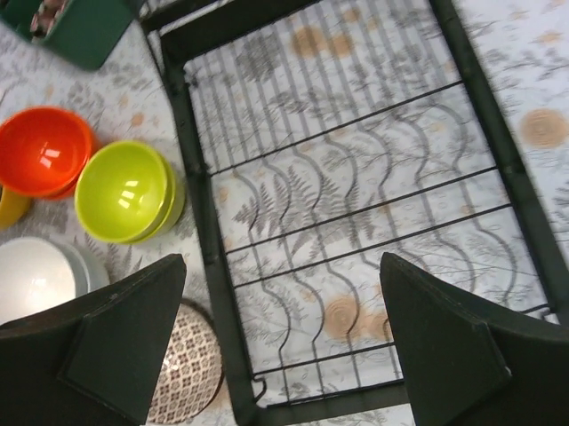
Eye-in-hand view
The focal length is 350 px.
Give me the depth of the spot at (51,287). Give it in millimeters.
394 mm

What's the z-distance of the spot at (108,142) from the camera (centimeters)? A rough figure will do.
46 cm

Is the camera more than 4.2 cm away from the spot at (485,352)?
yep

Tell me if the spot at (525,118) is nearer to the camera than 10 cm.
nope

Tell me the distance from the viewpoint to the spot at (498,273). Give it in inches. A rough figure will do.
13 in

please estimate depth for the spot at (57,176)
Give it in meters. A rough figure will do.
0.42 m

